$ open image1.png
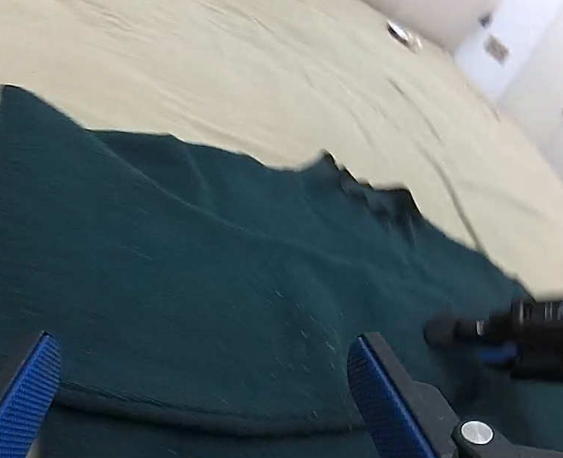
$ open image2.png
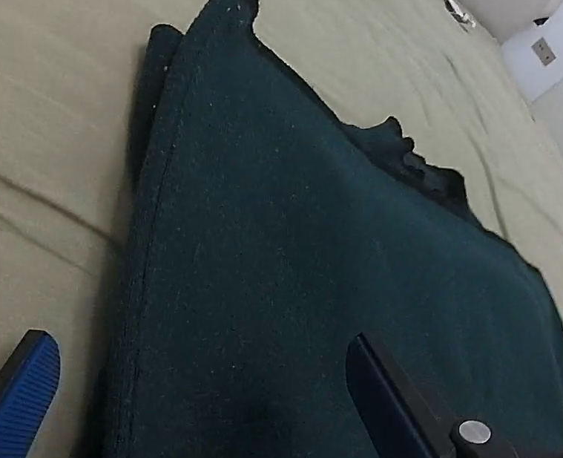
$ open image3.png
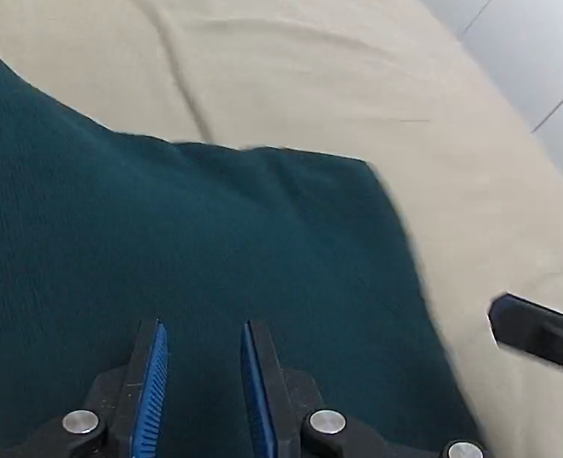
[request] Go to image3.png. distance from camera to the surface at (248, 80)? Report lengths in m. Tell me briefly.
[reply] About 0.40 m from the camera.
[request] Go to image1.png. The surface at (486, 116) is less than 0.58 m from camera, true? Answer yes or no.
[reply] No
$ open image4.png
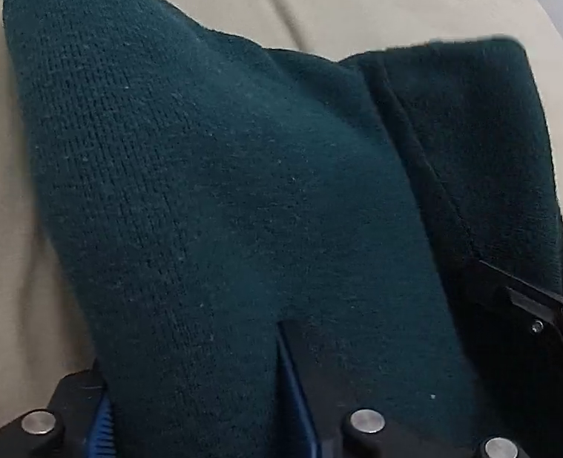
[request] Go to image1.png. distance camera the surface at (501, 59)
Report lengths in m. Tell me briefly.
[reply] I'd estimate 2.56 m.
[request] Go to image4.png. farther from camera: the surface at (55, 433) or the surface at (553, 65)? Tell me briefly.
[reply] It would be the surface at (553, 65).
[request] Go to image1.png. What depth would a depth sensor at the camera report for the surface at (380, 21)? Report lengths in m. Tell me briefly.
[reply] 1.70 m from the camera.
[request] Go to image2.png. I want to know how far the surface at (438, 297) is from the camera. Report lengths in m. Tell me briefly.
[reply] 0.27 m, roughly.
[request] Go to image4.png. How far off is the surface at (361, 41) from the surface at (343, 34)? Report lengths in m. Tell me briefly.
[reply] Estimated: 0.02 m.
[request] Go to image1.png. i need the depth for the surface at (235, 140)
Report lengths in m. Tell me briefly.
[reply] 0.37 m, roughly.
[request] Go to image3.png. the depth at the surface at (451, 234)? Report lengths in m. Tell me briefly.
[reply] The depth is 0.42 m.
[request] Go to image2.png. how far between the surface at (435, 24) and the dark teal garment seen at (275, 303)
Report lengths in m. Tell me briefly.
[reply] The distance is about 1.03 m.
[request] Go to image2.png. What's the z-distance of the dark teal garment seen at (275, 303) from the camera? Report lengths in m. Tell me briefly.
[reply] 0.18 m.
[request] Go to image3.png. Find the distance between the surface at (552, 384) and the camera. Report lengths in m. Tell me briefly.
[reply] Its depth is about 0.37 m.
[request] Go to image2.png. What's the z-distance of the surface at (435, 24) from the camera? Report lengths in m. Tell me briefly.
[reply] It's 0.99 m away.
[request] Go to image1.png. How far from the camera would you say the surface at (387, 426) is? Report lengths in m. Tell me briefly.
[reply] The surface at (387, 426) sits about 0.09 m away.
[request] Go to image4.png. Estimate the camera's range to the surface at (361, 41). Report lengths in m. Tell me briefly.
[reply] Depth: 0.34 m.
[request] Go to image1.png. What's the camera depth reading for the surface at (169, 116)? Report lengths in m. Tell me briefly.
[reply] It's about 0.34 m away.
